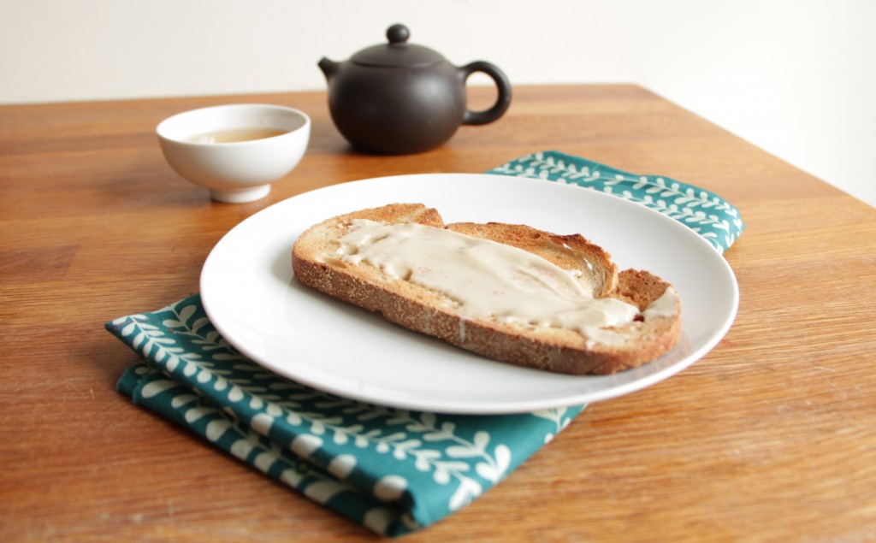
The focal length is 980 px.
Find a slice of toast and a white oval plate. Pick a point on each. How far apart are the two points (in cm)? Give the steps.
Slice of toast: pixel (488, 329), depth ≈ 42.5 cm
White oval plate: pixel (429, 362), depth ≈ 43.3 cm
Gap in the image plane ≈ 3.0 cm
Depth gap = 43.3 - 42.5 = 0.8 cm
Total distance = √(gap in the image plane² + depth gap²) = √(3.0² + 0.8²) = 3.1 cm
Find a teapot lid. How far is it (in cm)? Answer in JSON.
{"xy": [397, 51], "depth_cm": 69.5}
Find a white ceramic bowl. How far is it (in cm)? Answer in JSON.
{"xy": [234, 157], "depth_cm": 59.6}
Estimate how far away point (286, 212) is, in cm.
55.5
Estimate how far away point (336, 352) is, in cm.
44.1
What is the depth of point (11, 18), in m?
0.94
